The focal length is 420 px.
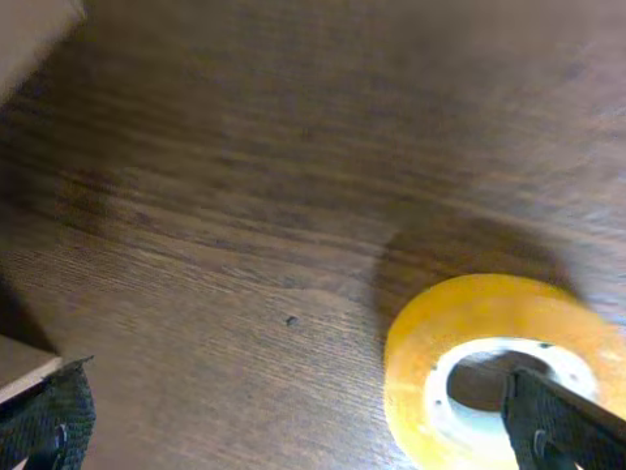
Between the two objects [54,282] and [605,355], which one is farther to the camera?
[54,282]

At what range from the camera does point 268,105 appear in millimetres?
115

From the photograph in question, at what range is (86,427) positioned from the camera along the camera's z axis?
9.2cm

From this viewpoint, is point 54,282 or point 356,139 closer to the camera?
point 356,139

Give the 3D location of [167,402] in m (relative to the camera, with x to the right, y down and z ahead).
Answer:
(-0.048, 0.055, 0.137)

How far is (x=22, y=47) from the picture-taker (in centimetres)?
12.5

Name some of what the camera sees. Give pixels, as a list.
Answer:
- tape roll [514,359]

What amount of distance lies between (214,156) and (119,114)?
3.2cm

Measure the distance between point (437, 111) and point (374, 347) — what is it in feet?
0.219

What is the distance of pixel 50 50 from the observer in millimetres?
123

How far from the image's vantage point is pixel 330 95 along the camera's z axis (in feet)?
0.368

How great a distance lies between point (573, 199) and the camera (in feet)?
0.350

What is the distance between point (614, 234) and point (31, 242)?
0.558 ft

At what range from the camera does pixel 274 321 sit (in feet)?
0.413

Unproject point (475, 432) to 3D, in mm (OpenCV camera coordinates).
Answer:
(43, 53, 114)

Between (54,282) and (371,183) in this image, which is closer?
(371,183)

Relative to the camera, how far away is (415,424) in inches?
4.25

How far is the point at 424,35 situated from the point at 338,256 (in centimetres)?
6.1
